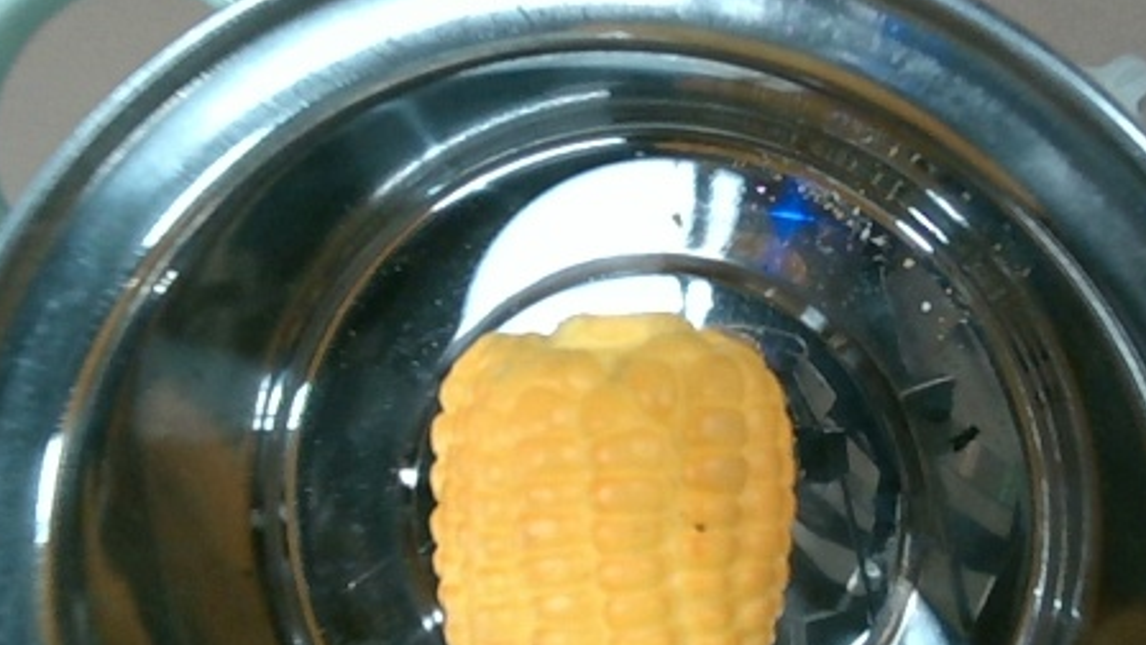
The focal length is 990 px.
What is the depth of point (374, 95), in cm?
16.8
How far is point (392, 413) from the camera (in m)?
0.24
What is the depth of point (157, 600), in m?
0.20
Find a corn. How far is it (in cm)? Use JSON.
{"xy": [612, 454], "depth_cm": 11.5}
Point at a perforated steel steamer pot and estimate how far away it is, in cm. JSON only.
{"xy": [1073, 564], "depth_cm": 20.8}
